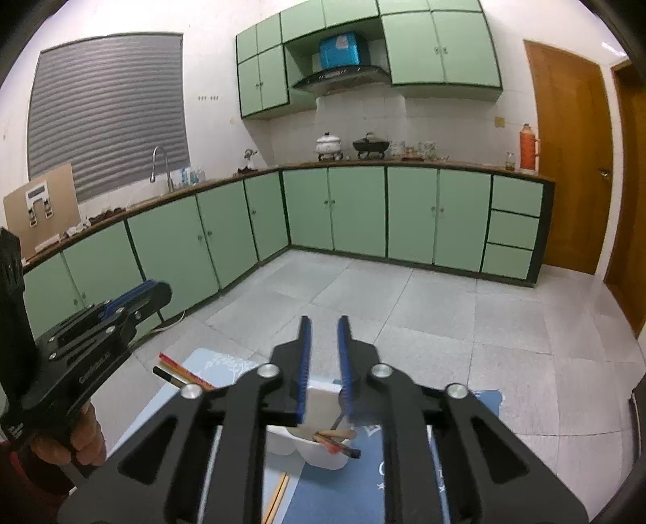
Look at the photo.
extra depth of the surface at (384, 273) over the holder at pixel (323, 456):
1.55 meters
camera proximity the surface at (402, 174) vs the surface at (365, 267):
The surface at (402, 174)
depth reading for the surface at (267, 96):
1.87 meters
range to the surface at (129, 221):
1.05 meters
